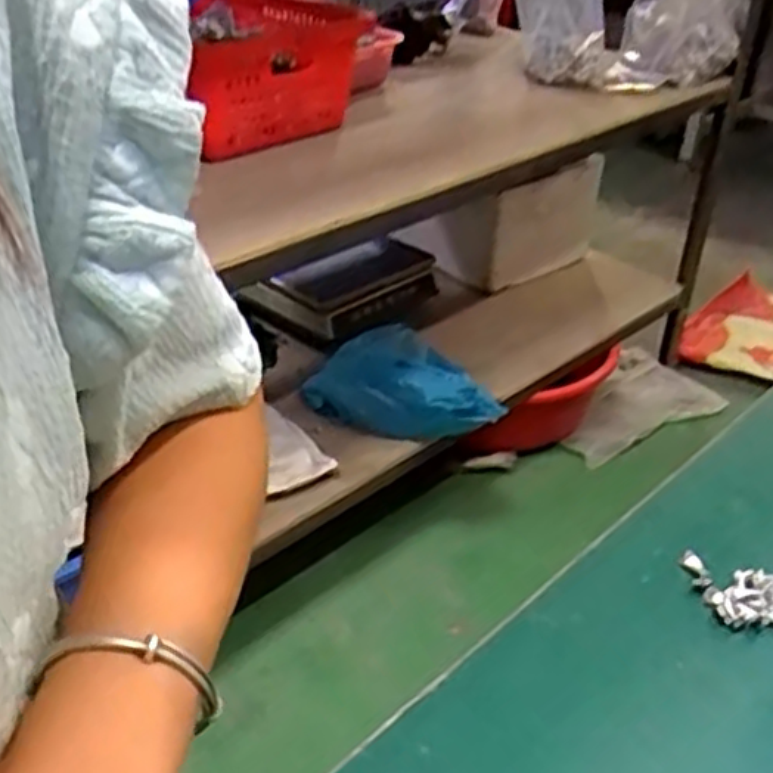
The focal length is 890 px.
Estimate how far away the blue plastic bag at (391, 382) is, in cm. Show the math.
Edges: (300, 397), (495, 399)
Actual span ≈ 28.8 cm
Span in the image = √((495 − 300)² + (399 − 397)²) = 195 px
Distance from the camera = focal length × actual span ÷ span in the image = 890 × 28.8 ÷ 195 = 131.4 cm
